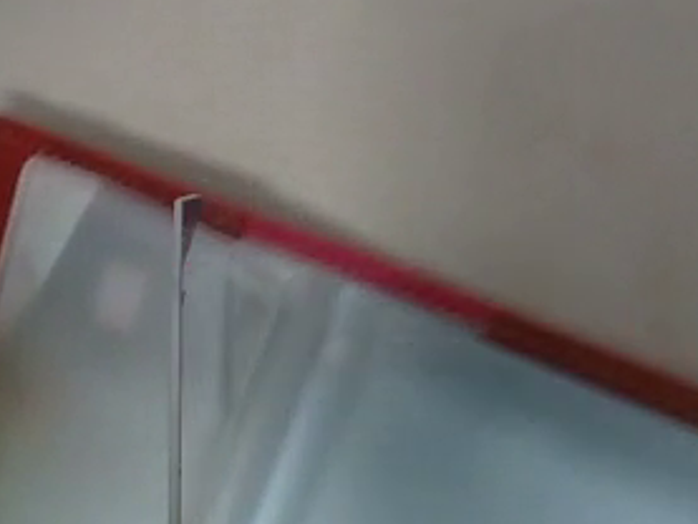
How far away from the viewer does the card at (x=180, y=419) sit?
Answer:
172 millimetres
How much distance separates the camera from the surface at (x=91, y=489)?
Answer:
180 millimetres
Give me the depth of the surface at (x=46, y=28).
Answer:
185 millimetres
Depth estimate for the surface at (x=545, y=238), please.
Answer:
157 millimetres
